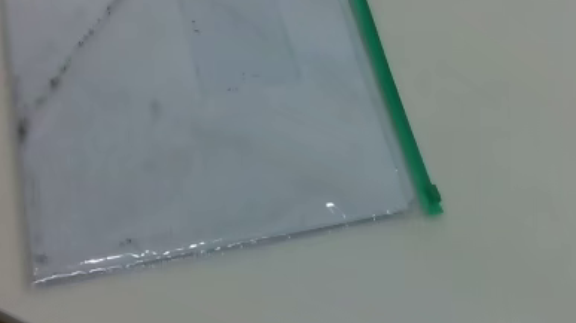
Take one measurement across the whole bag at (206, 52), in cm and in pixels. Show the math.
Real size ≈ 22.7 cm
Edge pixels: (9, 87), (371, 23)
Size in the image = √((371 - 9)² + (87 - 23)²) = 368 px
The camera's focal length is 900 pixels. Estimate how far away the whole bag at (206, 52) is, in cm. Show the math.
Distance = focal length · real size / size in the image = 900 · 22.7 / 368 = 55.5 cm
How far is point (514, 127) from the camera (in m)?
0.562
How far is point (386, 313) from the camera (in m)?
0.491
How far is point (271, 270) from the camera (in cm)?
49.7
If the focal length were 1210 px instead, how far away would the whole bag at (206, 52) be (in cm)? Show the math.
Distance = focal length · real size / size in the image = 1210 · 22.7 / 368 = 74.6 cm
